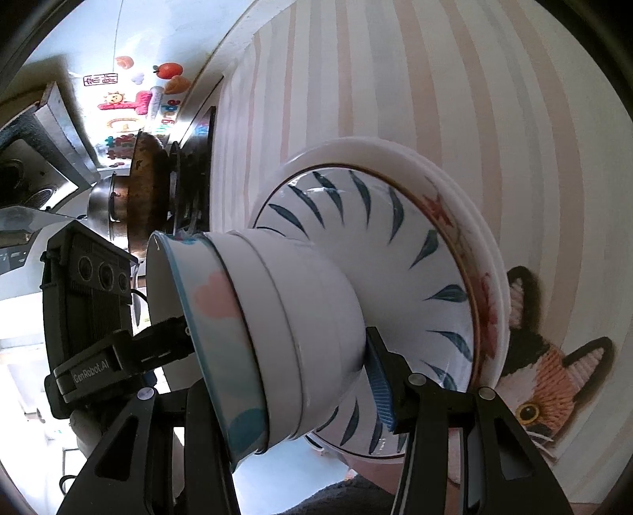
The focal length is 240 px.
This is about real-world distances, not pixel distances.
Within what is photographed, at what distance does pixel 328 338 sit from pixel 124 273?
20.7 cm

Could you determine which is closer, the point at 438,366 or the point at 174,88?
the point at 438,366

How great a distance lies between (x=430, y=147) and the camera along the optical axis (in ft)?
0.396

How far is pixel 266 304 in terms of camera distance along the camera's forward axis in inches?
3.31

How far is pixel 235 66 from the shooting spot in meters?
0.302

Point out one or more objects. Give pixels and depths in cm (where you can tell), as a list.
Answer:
- steel pot (103, 206)
- wok (146, 190): 35.4 cm
- leaf plate (415, 246): 10.3 cm

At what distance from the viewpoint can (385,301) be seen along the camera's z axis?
0.392ft

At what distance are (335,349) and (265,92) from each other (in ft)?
0.979

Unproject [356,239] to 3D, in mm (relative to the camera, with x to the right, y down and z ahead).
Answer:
(22, -15, 128)

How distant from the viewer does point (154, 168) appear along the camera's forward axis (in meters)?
0.363

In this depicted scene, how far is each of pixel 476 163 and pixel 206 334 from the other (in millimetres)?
145

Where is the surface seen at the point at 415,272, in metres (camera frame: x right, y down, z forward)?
(0.045, 0.002, 0.105)

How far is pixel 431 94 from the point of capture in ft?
0.361

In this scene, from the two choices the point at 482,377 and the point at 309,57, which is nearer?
the point at 482,377

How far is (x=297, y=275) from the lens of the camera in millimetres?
99

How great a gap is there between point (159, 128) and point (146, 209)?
42.4 centimetres

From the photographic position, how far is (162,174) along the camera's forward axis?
0.383 metres

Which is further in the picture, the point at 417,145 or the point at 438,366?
the point at 417,145
